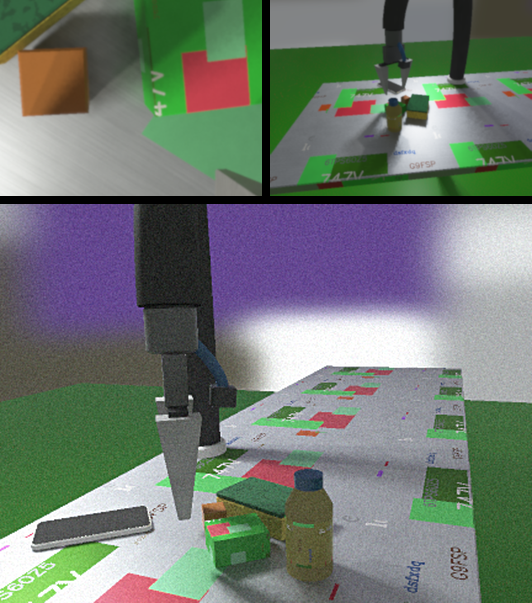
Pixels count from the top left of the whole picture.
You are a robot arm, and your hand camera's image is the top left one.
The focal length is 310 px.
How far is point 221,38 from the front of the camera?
0.427 ft

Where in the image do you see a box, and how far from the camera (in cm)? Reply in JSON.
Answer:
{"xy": [205, 34], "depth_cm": 12.9}

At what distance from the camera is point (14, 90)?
0.506ft

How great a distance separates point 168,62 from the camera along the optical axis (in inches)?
5.09

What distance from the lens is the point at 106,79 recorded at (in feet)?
0.52

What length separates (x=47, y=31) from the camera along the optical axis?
0.15 metres

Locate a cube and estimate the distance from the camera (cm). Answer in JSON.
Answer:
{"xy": [54, 81], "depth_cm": 12.8}
